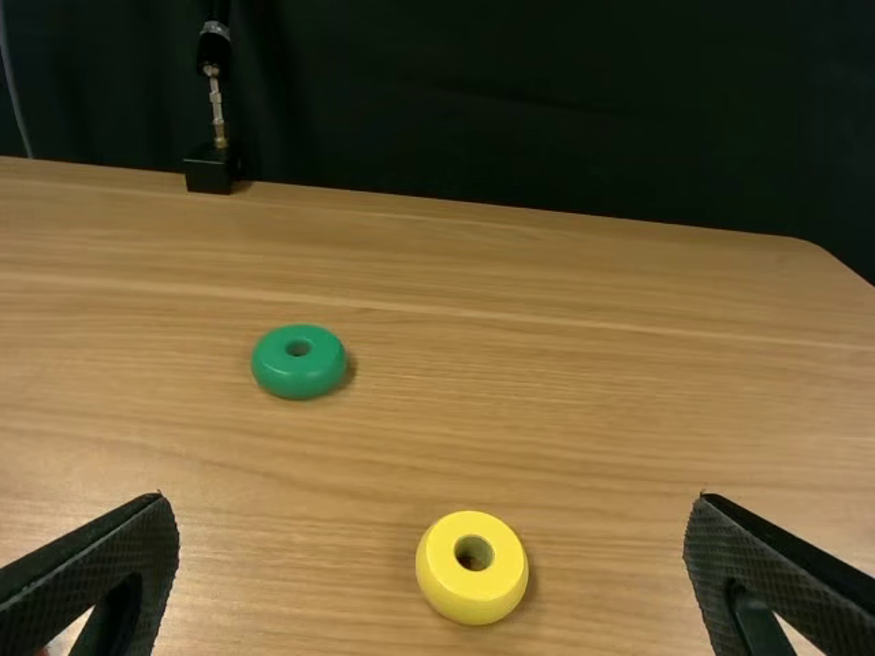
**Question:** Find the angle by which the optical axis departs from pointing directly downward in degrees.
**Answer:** 55 degrees

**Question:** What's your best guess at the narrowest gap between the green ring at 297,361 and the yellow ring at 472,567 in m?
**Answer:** 0.11m

